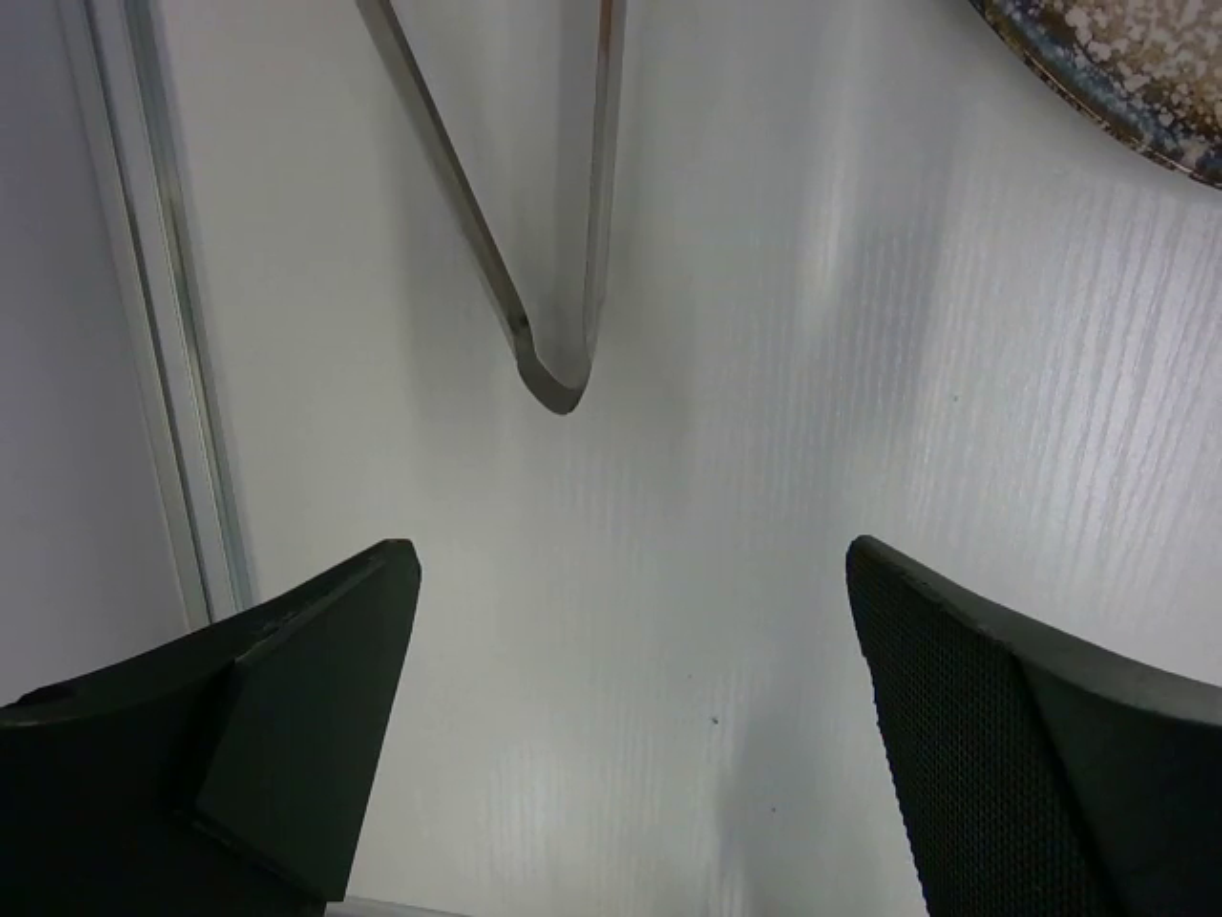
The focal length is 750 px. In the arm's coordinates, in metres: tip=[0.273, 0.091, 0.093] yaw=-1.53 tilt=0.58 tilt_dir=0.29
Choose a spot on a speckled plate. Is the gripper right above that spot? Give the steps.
Speckled plate: pixel (1135, 65)
Spot straight below the gripper: (670, 443)
Offset right in the picture ≈ 0.103 m
Offset up in the picture ≈ 0.095 m
Picture right, in the arm's axes = (cos(yaw), sin(yaw)) = (cos(-1.53), sin(-1.53)) = (0.041, -0.999)
Picture up, in the arm's axes = (-sin(yaw), cos(yaw)) = (0.999, 0.041)
Move = offset right * picture right + offset up * picture up = 0.103 * (0.041, -0.999) + 0.095 * (0.999, 0.041) = (0.099, -0.099) m
New position = tip + move = (0.273, 0.091) + (0.099, -0.099) = (0.372, -0.008) m
Length of the move = sqrt(0.099^2 + (-0.099)^2) = 0.140 m
Lined up (within 0.02 m)? 0.140 >= 0.02, so no
